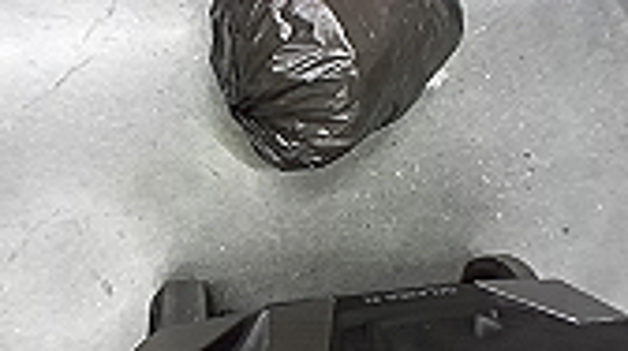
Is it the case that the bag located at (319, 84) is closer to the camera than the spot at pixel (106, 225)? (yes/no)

Yes.

